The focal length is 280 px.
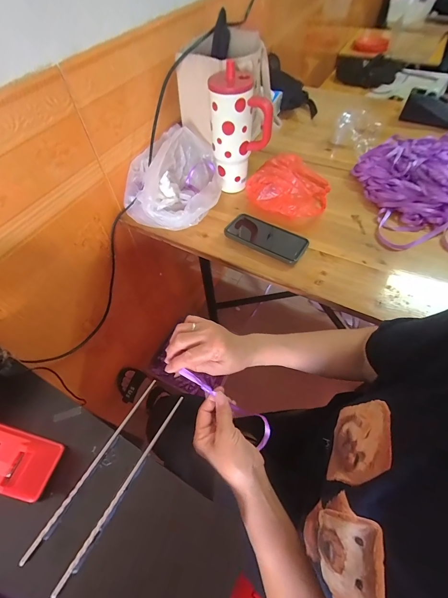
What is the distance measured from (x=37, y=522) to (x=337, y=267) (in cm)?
62.9

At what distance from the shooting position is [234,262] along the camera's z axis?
0.549 metres

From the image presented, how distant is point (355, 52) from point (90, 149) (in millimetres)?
1941

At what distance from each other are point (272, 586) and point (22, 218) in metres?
0.614

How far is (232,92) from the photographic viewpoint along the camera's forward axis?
0.495 meters

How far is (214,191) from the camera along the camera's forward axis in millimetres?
601

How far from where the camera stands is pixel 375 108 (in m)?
0.816

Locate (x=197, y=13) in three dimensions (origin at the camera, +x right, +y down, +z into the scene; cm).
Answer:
(-5.8, -63.1, 61.6)

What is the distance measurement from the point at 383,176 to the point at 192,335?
1.852ft

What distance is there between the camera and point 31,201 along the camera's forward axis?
1.543 feet

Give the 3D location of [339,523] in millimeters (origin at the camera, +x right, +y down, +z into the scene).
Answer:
(109, 212, 263)

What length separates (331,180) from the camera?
0.679m

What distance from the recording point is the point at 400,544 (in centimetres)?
20.8

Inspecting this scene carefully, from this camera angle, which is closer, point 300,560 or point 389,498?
point 389,498

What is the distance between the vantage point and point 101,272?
2.174 ft

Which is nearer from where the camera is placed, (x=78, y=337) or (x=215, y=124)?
(x=215, y=124)

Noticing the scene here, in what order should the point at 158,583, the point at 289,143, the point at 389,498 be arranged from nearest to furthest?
the point at 389,498 < the point at 158,583 < the point at 289,143

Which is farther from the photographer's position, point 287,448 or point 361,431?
point 287,448

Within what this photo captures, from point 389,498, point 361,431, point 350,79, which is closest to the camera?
point 389,498

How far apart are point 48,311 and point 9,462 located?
36.0cm

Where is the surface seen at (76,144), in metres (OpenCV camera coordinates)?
(-0.265, -0.278, 0.500)

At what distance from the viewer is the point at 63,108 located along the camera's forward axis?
18.05 inches

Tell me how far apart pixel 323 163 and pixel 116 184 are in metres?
0.519
